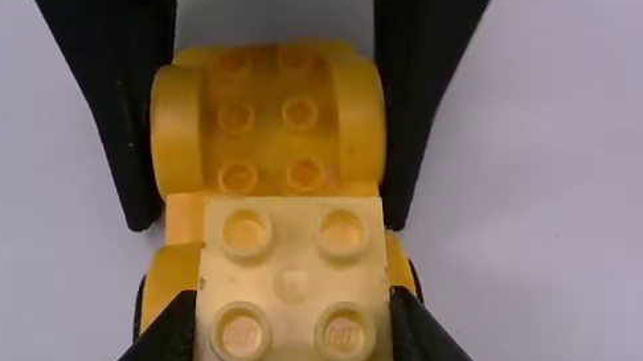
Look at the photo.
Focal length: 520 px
Operator: What distance lies between the yellow block located at (294, 345) and the tips of the gripper?
Robot: Approximately 0.013 metres
Operator: What's the spacing between the jaw tips and the rounded yellow brick located at (241, 329)?
Robot: Approximately 0.014 metres
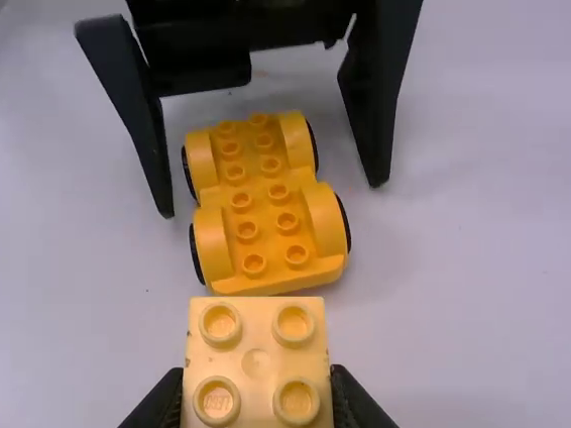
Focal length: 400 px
Operator: What distance lies between the yellow block located at (257, 406) and the tips of the gripper?
Robot: Approximately 0.012 metres
Operator: What's the spacing between the jaw tips and the rounded yellow brick located at (217, 398)?
Robot: Approximately 0.014 metres
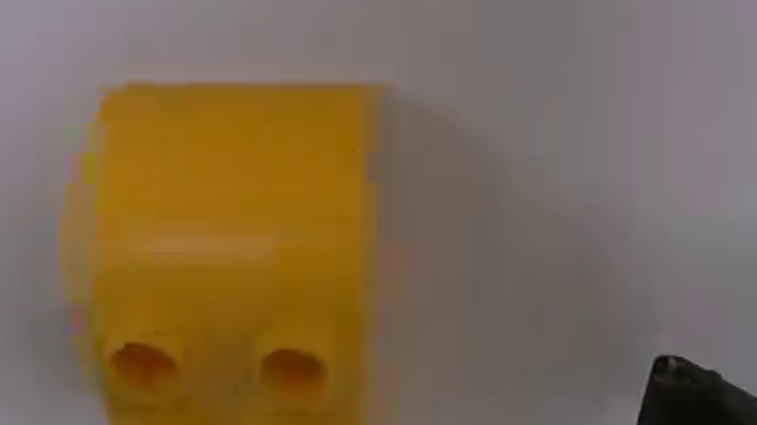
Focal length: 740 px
Operator: What distance lies between the yellow block located at (219, 225) and the tips of the gripper?
Robot: Approximately 0.034 metres
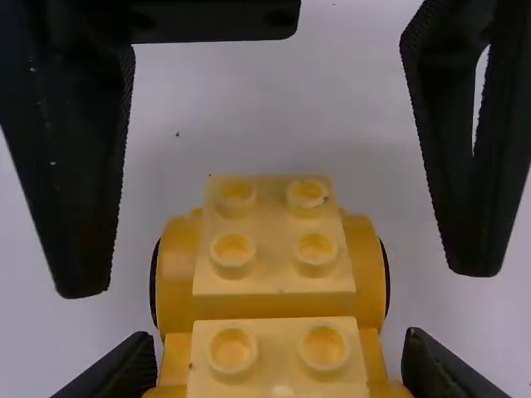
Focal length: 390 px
Operator: What distance lies between the pale yellow block located at (274, 289) and the tips of the gripper?
Robot: Approximately 0.024 metres
